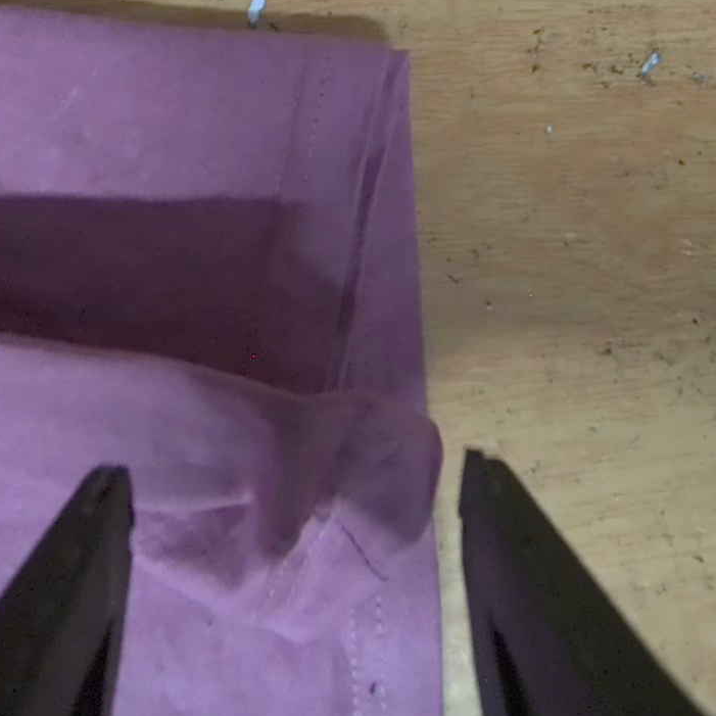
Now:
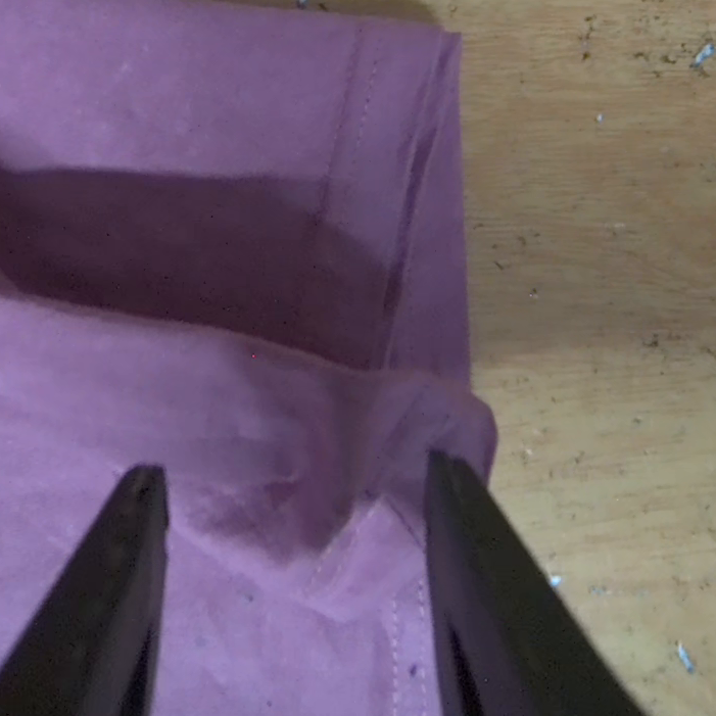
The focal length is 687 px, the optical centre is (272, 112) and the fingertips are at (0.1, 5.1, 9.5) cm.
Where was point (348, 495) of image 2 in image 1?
[296, 519]
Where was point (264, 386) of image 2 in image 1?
[209, 413]
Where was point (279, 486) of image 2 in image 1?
[229, 510]
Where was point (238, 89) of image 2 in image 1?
[188, 112]
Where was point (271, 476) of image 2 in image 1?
[221, 500]
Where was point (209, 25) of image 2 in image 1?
[158, 48]
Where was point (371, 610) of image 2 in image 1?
[329, 629]
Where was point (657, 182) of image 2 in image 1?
[607, 191]
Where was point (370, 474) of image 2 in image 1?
[317, 496]
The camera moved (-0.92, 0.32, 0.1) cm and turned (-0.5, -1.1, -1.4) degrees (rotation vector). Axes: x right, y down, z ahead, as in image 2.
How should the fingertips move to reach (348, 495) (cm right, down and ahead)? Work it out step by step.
Match in image 1: (296, 519)
Lens distortion: small
With the camera's turn undone = (296, 519) rotated by (0.5, 1.1, 1.4) degrees = (299, 512)
Disparity in x = 299 − 348 = -49 px
Pixels from centre = 299 − 272 = 27 px
Depth = (focal length × move right − pixels from centre × move ahead) ÷ disparity = (687 × (-0.92) − 27 × 0.1) ÷ (-49) = (-632.04 − 2.7) ÷ (-49) = -634.74 ÷ (-49) = 13.0 cm
Right of the camera ≈ 1.4 cm
Down from the camera ≈ 6.8 cm
Offset = (right, down, depth) − fingertips = (1.4, 6.8, 13.0) − (0.1, 5.1, 9.5) = (1.3, 1.7, 3.5) cm
Between the fingers? no
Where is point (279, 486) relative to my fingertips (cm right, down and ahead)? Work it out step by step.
Match in image 1: (229, 510)
Lens distortion: small
With the camera's turn undone = (229, 510) rotated by (0.5, 1.1, 1.4) degrees = (233, 501)
Disparity in x = 233 − 279 = -46 px
Pixels from centre = 233 − 272 = -39 px
Depth = (focal length × move right − pixels from centre × move ahead) ÷ disparity = (687 × (-0.92) − (-39) × 0.1) ÷ (-46) = (-632.04 − (-3.9)) ÷ (-46) = -628.14 ÷ (-46) = 13.7 cm
Right of the camera ≈ 0.1 cm
Down from the camera ≈ 7.0 cm
Offset = (right, down, depth) − fingertips = (0.1, 7.0, 13.7) − (0.1, 5.1, 9.5) = (0.0, 1.9, 4.2) cm
Between the fingers? no
